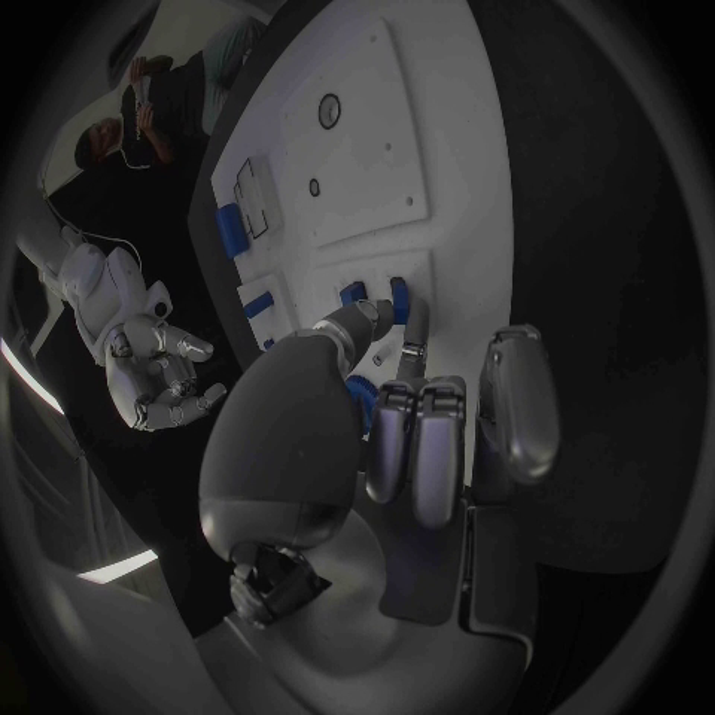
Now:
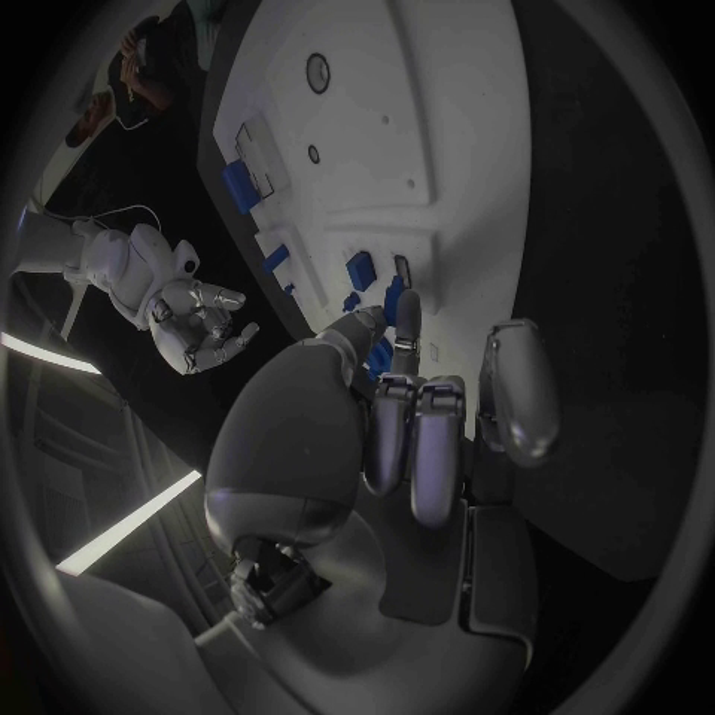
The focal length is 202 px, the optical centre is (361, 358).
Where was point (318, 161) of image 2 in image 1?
[317, 194]
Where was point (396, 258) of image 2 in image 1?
[393, 281]
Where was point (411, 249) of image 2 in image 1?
[409, 268]
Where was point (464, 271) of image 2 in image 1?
[459, 284]
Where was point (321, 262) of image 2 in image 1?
[306, 310]
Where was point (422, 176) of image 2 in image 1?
[420, 192]
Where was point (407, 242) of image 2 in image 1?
[404, 262]
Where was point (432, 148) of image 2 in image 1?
[428, 171]
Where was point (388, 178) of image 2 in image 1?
[387, 199]
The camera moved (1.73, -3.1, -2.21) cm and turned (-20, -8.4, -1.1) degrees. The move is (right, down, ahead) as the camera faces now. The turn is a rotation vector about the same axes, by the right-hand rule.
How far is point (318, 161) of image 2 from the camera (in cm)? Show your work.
Same point in image 1: (317, 194)
Lens distortion: too large to triangulate
Estimated depth ≈ 11.9 cm
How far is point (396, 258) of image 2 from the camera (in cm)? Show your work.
Same point in image 1: (393, 281)
Lens distortion: too large to triangulate
Estimated depth ≈ 13.2 cm
